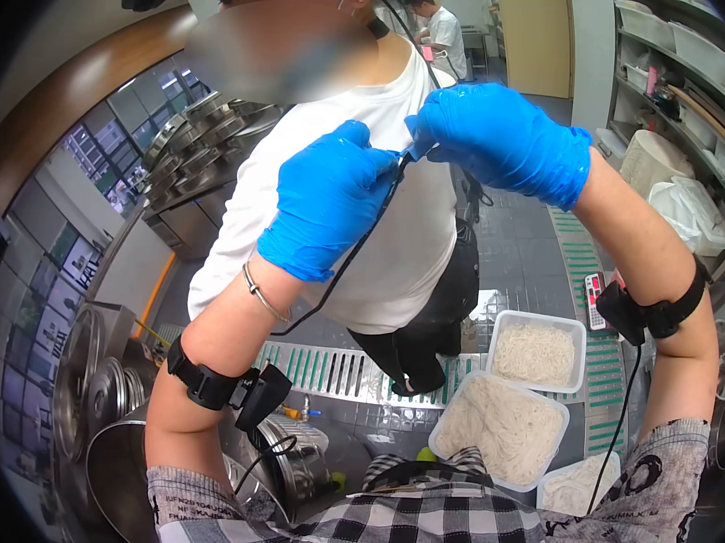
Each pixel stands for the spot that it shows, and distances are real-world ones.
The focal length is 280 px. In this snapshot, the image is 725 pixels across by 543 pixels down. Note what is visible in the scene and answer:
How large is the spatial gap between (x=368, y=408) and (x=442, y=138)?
1.416 metres

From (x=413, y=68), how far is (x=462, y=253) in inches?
13.57

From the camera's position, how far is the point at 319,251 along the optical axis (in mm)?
184

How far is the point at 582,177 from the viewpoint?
0.401 ft

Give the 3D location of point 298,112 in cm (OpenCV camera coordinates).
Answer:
(-6.7, -16.1, 24.5)

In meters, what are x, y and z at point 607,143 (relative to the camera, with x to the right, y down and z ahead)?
(1.718, -0.929, 1.238)

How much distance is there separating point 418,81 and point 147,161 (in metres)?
1.948

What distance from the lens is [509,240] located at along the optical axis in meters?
1.664

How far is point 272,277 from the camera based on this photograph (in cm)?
18.6

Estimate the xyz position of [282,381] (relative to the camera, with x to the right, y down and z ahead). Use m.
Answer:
(-0.072, 0.098, 0.229)

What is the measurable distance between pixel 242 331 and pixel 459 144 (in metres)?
0.193

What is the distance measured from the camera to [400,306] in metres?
0.469

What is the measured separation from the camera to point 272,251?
7.28 inches

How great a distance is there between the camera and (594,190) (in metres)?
0.123

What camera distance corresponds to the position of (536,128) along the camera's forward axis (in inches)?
5.00

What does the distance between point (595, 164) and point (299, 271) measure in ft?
0.693

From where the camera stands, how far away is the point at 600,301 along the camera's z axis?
0.622 feet
